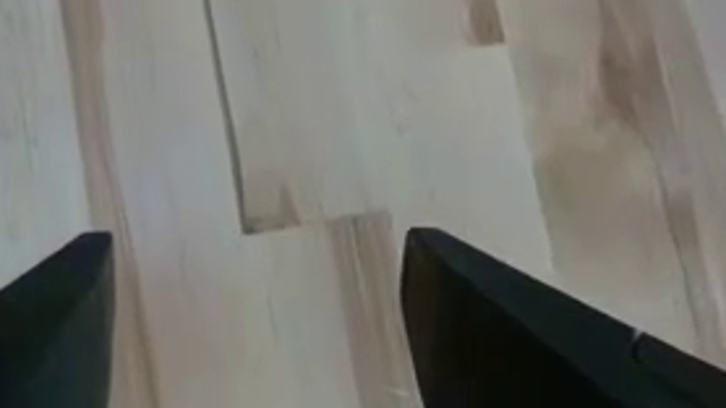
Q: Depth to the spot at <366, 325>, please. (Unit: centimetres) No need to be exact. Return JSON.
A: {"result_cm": 25}
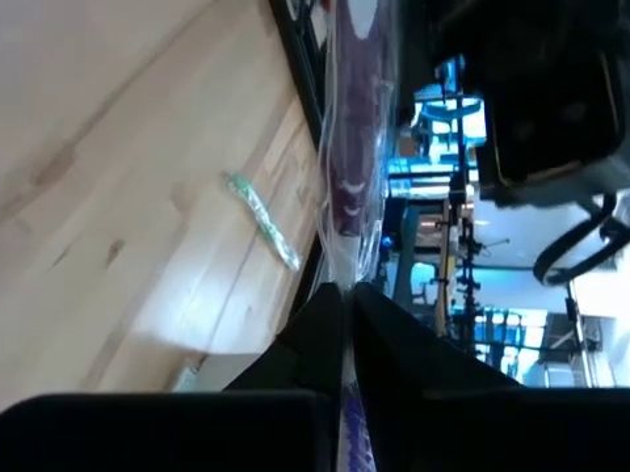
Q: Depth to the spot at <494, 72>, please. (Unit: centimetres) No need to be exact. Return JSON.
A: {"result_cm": 17}
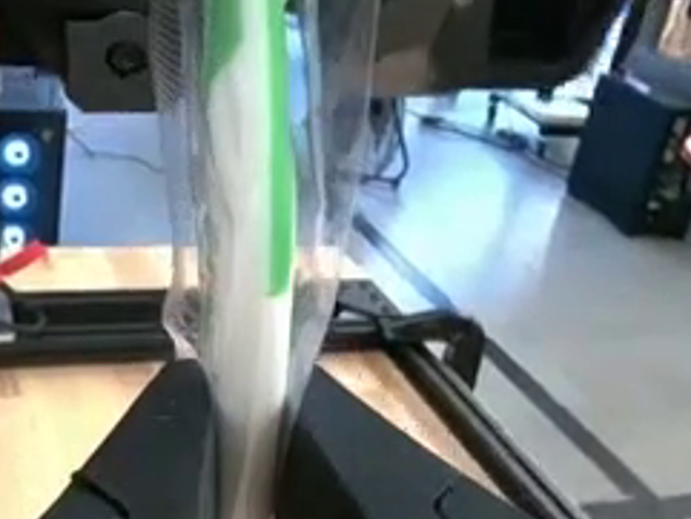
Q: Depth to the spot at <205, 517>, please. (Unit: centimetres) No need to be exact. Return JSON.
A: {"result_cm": 7}
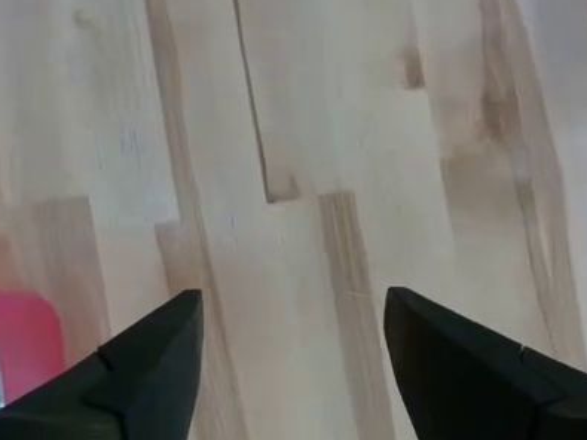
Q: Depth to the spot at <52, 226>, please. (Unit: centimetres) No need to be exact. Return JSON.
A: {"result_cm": 23}
